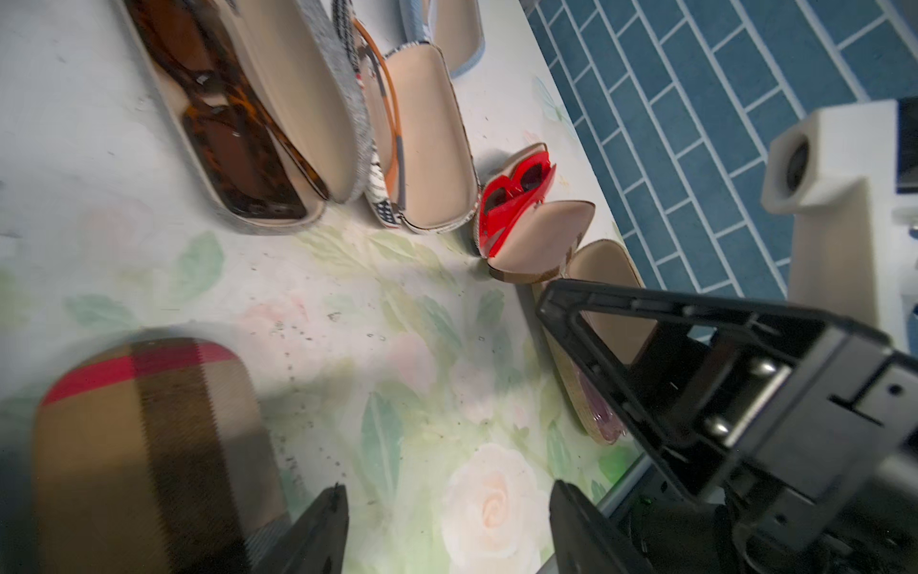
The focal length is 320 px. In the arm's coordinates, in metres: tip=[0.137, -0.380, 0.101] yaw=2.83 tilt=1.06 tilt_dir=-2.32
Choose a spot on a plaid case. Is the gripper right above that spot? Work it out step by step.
Plaid case: at (158, 481)
Going straight down, the gripper lands at: (338, 478)
Gap right in the picture: about -0.070 m
Gap up in the picture: about 0.001 m
Picture right, in the arm's axes = (cos(yaw), sin(yaw)) = (cos(2.83), sin(2.83)) = (-0.952, 0.307)
Picture up, in the arm's axes = (-sin(yaw), cos(yaw)) = (-0.307, -0.952)
Move = gap right * picture right + gap up * picture up = -0.070 * (-0.952, 0.307) + 0.001 * (-0.307, -0.952) = (0.066, -0.022) m
New position = tip + move = (0.137, -0.380) + (0.066, -0.022) = (0.203, -0.402) m
Distance to move = sqrt(0.066^2 + (-0.022)^2) = 0.070 m
Lined up (within 0.02 m)? 0.070 >= 0.02, so no
